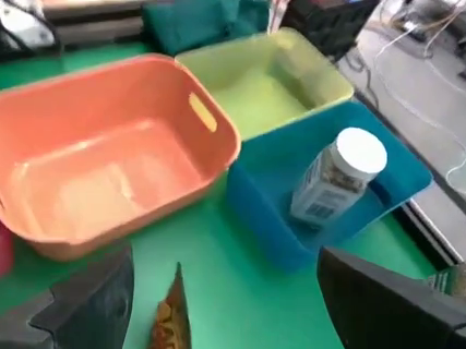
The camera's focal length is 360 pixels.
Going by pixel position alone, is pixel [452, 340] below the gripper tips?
Yes.
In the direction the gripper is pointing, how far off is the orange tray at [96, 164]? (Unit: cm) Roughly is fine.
Something like 26 cm.
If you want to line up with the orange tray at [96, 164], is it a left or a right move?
The answer is left.
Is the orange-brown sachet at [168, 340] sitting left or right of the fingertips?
Left.
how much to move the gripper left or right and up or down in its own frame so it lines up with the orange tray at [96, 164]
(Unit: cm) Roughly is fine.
The alignment correction needed for the orange tray at [96, 164] in gripper coordinates is 11 cm to the left and 4 cm down.
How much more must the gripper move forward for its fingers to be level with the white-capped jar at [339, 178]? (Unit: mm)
Estimated 188 mm.
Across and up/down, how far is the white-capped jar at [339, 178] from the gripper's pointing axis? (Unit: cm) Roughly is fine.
The alignment correction needed for the white-capped jar at [339, 178] in the gripper's frame is 11 cm to the right and 3 cm down.
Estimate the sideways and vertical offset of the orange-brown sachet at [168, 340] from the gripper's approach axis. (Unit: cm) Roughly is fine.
Move the gripper 3 cm to the left and 10 cm down.
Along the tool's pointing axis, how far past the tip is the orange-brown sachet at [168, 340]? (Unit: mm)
I'd say 79 mm.
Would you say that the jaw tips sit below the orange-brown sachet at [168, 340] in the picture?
No.
